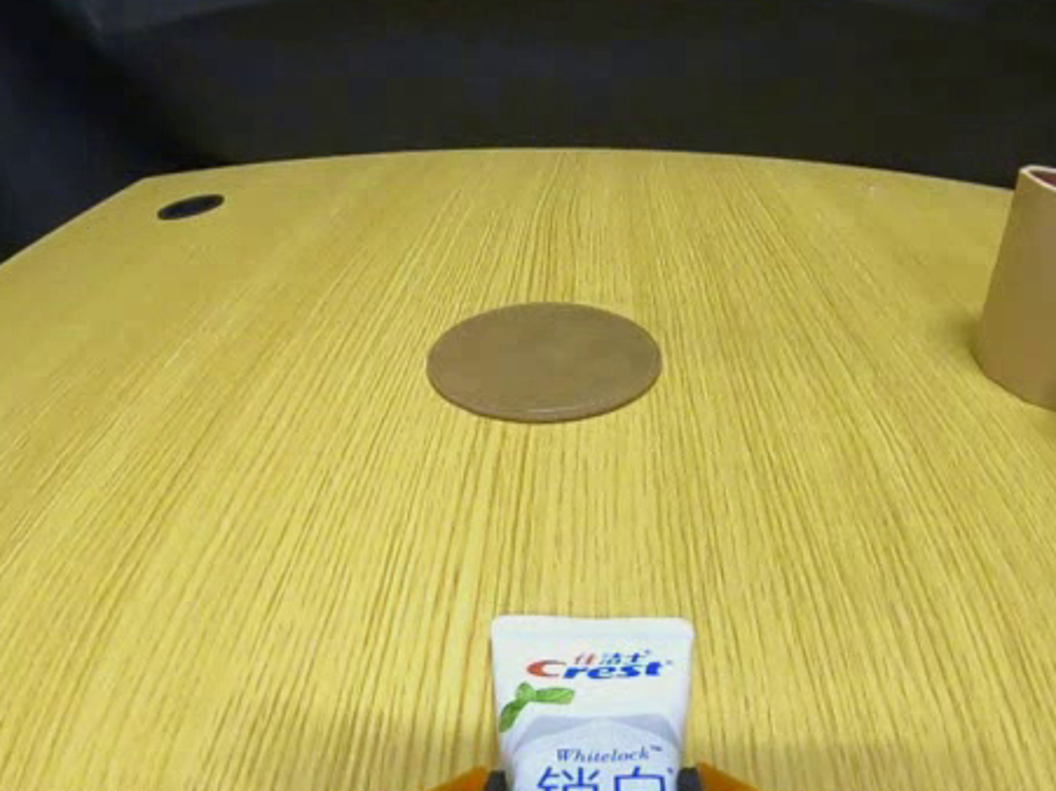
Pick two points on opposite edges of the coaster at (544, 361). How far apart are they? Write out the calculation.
Physical span ≈ 8.4 cm
Opposite edges: (429, 361), (661, 361)
Span in pixels = 661 − 429 = 232 px
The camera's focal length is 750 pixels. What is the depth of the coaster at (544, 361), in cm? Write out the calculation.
Distance = focal length × physical span / span in pixels = 750 × 8.4 / 232 = 27.2 cm
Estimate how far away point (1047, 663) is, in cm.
16.1
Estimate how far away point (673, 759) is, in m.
0.131
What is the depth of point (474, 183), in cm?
46.1
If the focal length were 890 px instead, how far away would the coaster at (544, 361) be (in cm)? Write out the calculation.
Distance = focal length × physical span / span in pixels = 890 × 8.4 / 232 = 32.2 cm
